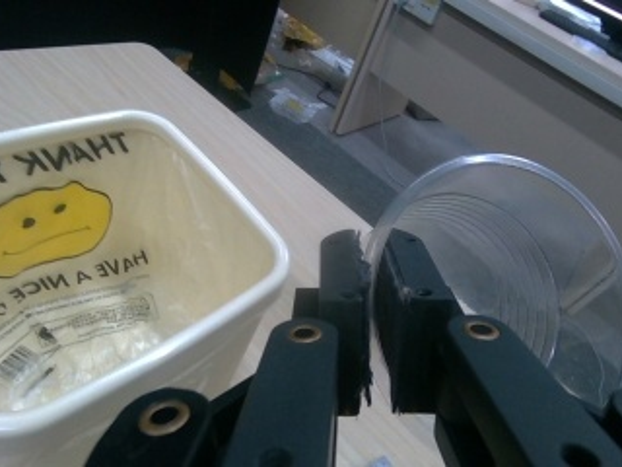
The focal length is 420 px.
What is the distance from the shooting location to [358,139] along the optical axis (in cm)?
192.7

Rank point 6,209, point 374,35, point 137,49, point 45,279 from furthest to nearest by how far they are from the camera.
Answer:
point 374,35 > point 137,49 > point 45,279 > point 6,209

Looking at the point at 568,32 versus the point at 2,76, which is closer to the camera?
the point at 2,76

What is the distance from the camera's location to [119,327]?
1.061 ft

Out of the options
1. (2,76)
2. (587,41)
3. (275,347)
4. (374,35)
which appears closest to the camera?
(275,347)

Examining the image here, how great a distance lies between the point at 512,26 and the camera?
1.304m

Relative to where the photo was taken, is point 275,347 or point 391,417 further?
point 391,417

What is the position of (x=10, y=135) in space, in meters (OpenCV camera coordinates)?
(-0.160, -0.053, 0.230)

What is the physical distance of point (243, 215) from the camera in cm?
24.5

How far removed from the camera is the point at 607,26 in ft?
4.568

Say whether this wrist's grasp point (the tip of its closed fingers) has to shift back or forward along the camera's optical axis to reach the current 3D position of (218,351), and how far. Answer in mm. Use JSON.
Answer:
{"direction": "forward", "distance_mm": 103}

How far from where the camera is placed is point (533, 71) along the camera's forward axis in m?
1.338

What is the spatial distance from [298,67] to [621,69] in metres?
1.462

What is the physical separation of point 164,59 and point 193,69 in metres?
1.123

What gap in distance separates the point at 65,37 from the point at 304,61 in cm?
131.7

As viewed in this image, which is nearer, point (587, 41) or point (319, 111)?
point (587, 41)

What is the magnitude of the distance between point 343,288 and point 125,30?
1499mm

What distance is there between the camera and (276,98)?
1941mm

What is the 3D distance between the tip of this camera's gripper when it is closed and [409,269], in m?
0.025

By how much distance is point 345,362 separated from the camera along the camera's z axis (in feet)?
0.263

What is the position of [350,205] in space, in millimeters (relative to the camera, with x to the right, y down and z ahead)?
(151, -106, 1585)

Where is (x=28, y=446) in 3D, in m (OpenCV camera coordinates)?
(-0.097, 0.073, 0.147)

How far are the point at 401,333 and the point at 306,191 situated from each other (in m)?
0.445

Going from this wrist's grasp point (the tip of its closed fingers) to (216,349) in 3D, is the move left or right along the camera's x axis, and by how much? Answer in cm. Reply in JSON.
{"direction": "left", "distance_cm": 6.0}

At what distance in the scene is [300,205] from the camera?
497 millimetres

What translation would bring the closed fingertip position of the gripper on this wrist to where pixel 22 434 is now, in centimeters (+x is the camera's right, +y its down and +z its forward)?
(-11.0, 5.9, 3.1)
